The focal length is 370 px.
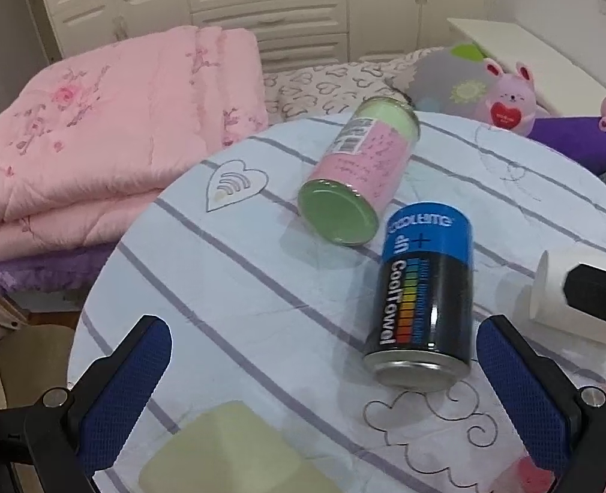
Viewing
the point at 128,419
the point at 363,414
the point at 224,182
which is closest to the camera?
the point at 128,419

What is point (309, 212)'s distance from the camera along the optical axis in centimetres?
28.9

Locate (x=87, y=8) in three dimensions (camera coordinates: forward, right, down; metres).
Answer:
(1.379, -1.145, -1.187)

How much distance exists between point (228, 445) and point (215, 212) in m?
0.224

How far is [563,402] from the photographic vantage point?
0.204 ft

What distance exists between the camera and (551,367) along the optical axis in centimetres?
7.5

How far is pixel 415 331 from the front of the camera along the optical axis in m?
0.186

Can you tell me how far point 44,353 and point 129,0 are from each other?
1.702 metres

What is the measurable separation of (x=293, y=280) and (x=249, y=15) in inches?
69.35

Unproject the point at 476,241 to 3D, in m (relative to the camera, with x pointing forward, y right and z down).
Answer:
(0.286, 0.144, -0.002)

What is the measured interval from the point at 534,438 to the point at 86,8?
2162 mm

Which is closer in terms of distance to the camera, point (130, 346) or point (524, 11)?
point (130, 346)

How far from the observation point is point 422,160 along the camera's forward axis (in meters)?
0.354

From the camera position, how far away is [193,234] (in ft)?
1.042

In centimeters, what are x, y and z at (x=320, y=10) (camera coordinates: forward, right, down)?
(158.7, 7.4, -117.9)

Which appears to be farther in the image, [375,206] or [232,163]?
[232,163]

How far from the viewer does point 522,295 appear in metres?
0.250

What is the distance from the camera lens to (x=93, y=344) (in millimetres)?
255

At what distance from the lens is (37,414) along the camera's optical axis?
2.37 inches

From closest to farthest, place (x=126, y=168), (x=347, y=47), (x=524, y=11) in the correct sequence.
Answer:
1. (x=126, y=168)
2. (x=524, y=11)
3. (x=347, y=47)

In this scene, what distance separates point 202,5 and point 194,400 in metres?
1.855

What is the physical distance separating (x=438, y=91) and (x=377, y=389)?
1.082m

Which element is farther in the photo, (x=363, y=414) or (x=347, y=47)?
(x=347, y=47)
